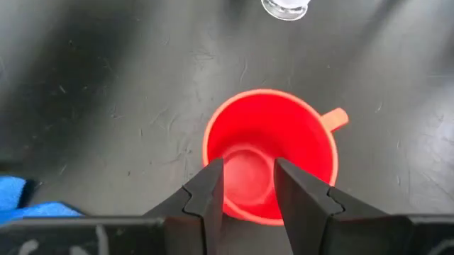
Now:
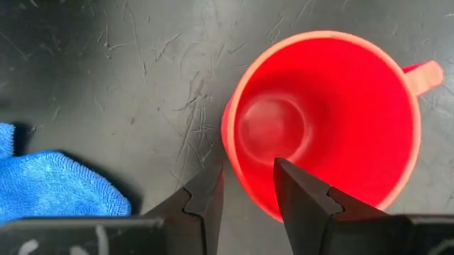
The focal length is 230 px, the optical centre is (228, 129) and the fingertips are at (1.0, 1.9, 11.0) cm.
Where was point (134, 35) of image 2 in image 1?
[135, 109]
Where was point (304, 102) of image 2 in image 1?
[266, 148]
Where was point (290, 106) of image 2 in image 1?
[256, 154]
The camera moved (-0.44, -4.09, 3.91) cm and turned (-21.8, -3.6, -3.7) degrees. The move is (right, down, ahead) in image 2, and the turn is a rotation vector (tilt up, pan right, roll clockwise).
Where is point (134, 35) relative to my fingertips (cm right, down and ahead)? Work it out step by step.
Match in image 1: (135, 109)
Lens distortion: small
Corrected for the turn = (135, 109) rotated by (21.8, 3.6, 3.7) degrees = (146, 8)
Parallax in y = 8 - 35 = -27 px
Pixels from centre = 8 - 129 = -121 px
Depth = (focal length * move down - pixels from centre * move ahead) / parallax = (230 * (-4.09) - (-121) * 3.91) / (-27) = (-940.7 - (-473.11)) / (-27) = -467.59 / (-27) = 17.3 cm
Right of the camera = (x - centre x) * depth / focal length = (134 - 228) * 17.3 / 230 = -7.1 cm
Down from the camera = (y - centre y) * depth / focal length = (35 - 129) * 17.3 / 230 = -7.1 cm
From the fingertips = (right, down, depth) - fingertips = (-7.1, -7.1, 17.3) - (1.0, 1.9, 11.0) = (-8.1, -9.0, 6.3) cm
If I closed now, would that point be between the fingertips? no
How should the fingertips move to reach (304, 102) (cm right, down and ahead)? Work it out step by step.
Match in image 1: (266, 148)
Lens distortion: small
Corrected for the turn = (266, 148) rotated by (21.8, 3.6, 3.7) degrees = (285, 61)
Parallax in y = 61 - 102 = -41 px
Pixels from centre = 61 - 129 = -68 px
Depth = (focal length * move down - pixels from centre * move ahead) / parallax = (230 * (-4.09) - (-68) * 3.91) / (-41) = (-940.7 - (-265.88)) / (-41) = -674.82 / (-41) = 16.5 cm
Right of the camera = (x - centre x) * depth / focal length = (304 - 228) * 16.5 / 230 = 5.5 cm
Down from the camera = (y - centre y) * depth / focal length = (102 - 129) * 16.5 / 230 = -1.9 cm
From the fingertips = (right, down, depth) - fingertips = (5.5, -1.9, 16.5) - (1.0, 1.9, 11.0) = (4.5, -3.8, 5.5) cm
If I closed now, would that point be between the fingertips? no
